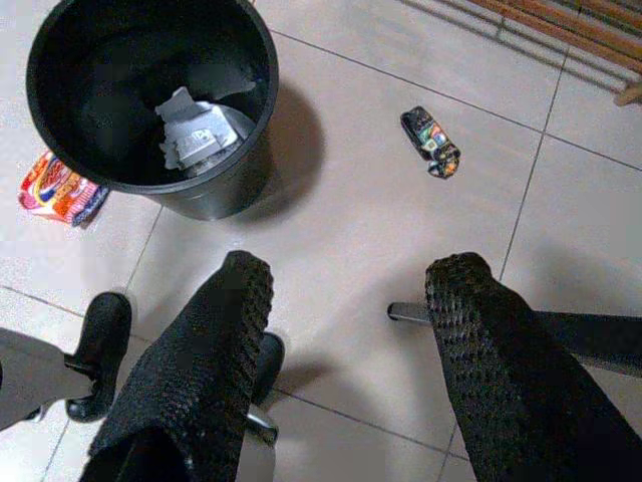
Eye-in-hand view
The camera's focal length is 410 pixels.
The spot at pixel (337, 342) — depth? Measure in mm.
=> 614 mm
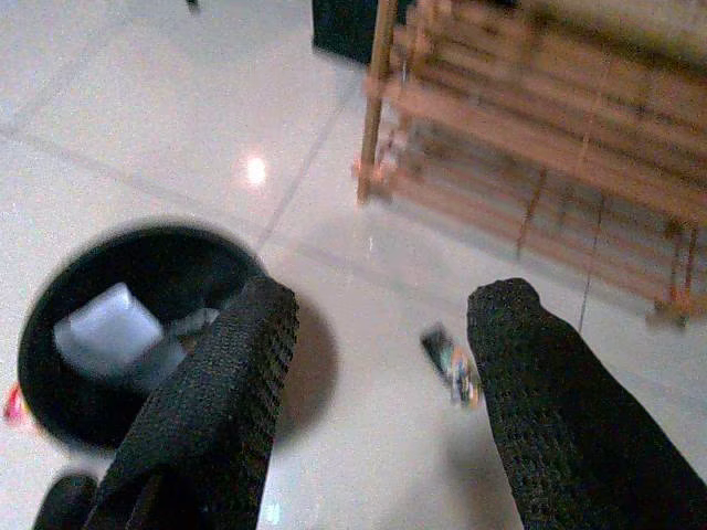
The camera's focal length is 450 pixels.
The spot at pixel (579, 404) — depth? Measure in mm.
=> 64 mm
